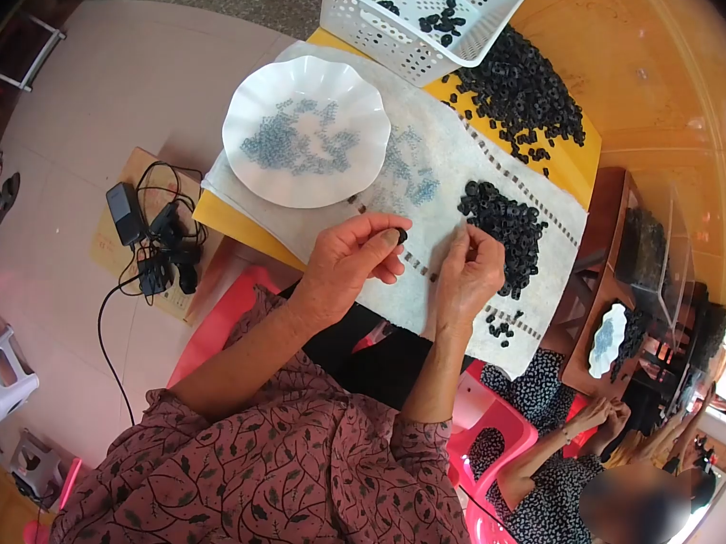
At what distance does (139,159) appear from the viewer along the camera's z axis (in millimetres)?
475

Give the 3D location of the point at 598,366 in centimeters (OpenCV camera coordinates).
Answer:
(57.5, 21.8, 51.0)

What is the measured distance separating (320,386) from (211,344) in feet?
0.559

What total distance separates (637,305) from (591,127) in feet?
1.694

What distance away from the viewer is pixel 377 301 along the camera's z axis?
1.215ft

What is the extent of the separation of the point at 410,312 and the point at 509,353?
221mm

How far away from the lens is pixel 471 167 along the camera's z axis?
0.376m

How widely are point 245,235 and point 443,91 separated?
0.334 meters

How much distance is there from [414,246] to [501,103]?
11.35 inches

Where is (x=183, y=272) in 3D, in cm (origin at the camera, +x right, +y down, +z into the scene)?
(-36.3, -0.4, 51.4)

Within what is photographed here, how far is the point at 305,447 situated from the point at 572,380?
0.594 meters

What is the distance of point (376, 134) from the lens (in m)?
0.318

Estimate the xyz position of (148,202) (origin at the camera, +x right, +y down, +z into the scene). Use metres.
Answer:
(-0.456, -0.156, 0.490)

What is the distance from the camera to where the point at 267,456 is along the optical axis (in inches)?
7.66

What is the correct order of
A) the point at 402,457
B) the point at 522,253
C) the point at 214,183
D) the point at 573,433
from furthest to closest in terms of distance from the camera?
1. the point at 573,433
2. the point at 522,253
3. the point at 402,457
4. the point at 214,183

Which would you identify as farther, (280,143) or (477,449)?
(477,449)

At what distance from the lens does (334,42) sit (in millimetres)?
298

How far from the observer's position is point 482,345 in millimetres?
429

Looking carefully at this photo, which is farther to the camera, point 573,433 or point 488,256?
point 573,433

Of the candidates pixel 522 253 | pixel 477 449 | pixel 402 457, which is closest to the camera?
pixel 402 457

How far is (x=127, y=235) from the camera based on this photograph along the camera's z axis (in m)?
0.443

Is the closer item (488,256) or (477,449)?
(488,256)

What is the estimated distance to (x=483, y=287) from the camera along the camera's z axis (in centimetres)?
31.2
